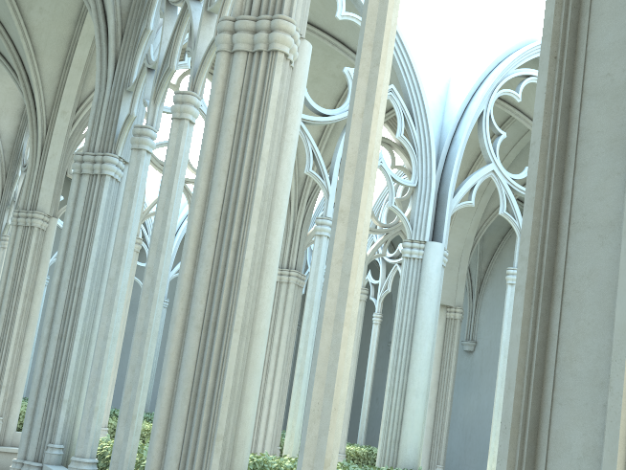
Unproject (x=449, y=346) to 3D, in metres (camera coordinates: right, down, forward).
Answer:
(2.83, 2.32, 17.40)

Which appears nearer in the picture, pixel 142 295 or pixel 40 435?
pixel 142 295

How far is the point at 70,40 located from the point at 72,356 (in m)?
6.48

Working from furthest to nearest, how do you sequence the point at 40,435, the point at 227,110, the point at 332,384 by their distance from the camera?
the point at 40,435 > the point at 227,110 > the point at 332,384

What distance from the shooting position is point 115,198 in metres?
10.0

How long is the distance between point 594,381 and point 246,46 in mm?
4141

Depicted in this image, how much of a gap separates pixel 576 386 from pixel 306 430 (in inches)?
77.7

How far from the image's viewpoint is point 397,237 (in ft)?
86.4

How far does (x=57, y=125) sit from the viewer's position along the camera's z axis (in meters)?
14.2

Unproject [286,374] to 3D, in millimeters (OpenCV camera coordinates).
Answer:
(-491, 2616, 15840)

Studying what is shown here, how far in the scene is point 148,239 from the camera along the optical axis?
23734 mm

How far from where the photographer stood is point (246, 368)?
559 cm

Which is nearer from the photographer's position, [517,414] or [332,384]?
[517,414]

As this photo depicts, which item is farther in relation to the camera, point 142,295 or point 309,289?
point 309,289

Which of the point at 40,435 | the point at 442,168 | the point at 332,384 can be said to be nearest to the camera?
the point at 332,384

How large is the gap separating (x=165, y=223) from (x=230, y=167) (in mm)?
1762

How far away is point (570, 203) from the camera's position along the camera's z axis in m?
2.50

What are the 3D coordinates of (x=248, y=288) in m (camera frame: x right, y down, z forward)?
(-0.41, 0.35, 5.47)

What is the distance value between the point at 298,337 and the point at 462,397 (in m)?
8.23

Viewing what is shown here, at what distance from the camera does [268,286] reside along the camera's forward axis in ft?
18.8

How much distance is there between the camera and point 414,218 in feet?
39.2

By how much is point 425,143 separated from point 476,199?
5.75m

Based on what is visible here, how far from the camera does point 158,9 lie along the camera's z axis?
10.2 m
